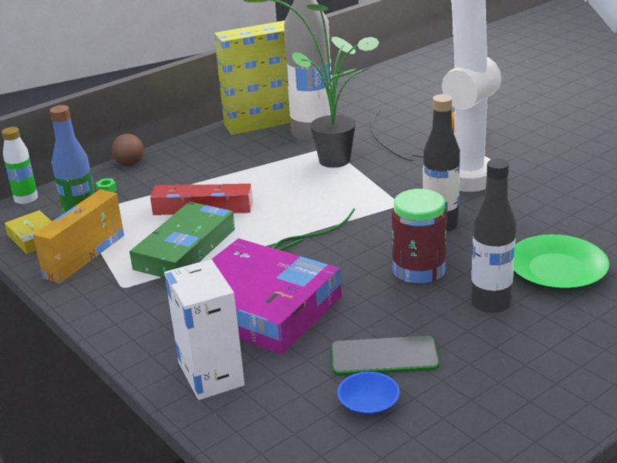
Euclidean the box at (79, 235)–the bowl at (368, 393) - 1.9 ft.
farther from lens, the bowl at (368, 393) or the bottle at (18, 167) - The bottle.
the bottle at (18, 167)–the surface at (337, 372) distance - 2.6 ft.
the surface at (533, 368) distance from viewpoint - 4.3 ft.
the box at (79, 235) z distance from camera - 5.1 ft.
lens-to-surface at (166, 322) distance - 4.7 ft.
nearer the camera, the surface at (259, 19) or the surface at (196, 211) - The surface at (196, 211).
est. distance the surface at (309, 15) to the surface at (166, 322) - 2.3 ft.
